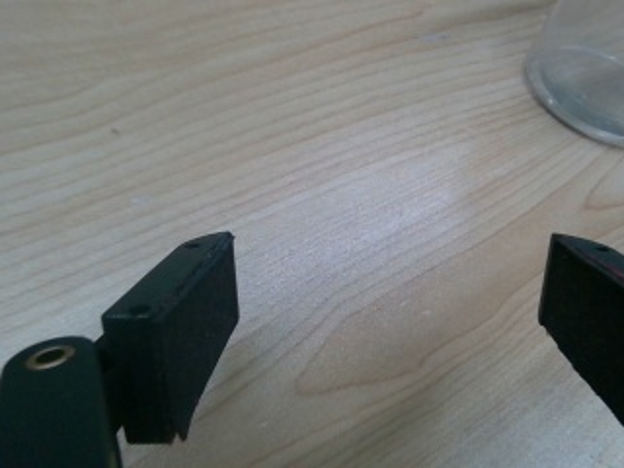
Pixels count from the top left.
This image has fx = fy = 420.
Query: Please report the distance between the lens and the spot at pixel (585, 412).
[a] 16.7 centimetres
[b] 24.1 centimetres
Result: a
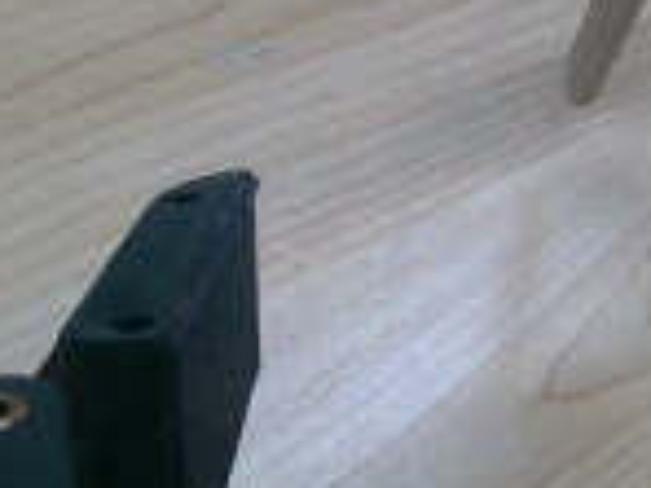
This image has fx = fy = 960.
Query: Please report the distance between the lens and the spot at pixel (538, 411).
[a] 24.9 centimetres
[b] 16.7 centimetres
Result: b
